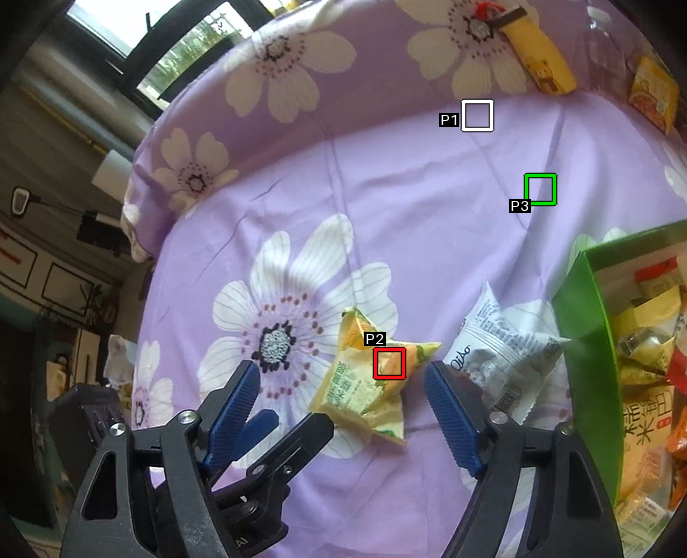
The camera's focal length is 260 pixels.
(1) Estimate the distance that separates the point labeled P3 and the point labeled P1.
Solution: 13.8 cm
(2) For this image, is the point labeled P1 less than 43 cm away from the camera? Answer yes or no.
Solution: Yes
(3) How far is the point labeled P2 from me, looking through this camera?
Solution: 15.8 cm
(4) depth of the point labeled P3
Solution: 17.0 cm
